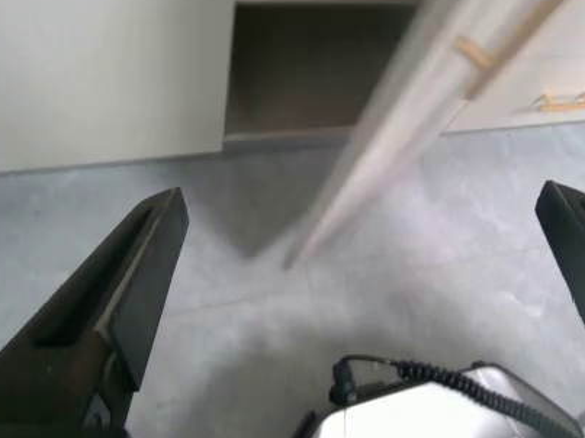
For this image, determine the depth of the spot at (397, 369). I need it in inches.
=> The depth at the spot at (397, 369) is 29.6 in.
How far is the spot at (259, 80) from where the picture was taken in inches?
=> The z-distance from the camera to the spot at (259, 80) is 30.1 in.
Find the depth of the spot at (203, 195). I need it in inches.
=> The estimated depth of the spot at (203, 195) from the camera is 32.2 in.
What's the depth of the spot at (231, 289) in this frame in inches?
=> In this image, the depth of the spot at (231, 289) is roughly 30.4 in.
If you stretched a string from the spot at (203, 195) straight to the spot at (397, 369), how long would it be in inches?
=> The distance from the spot at (203, 195) to the spot at (397, 369) is 16.9 in.
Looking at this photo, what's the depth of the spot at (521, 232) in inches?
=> The spot at (521, 232) appears at a camera distance of 36.7 in.
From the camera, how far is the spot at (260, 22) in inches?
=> Measured from the camera, the spot at (260, 22) is 31.2 in away.
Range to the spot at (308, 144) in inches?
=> Looking through the camera, the spot at (308, 144) is about 33.9 in away.
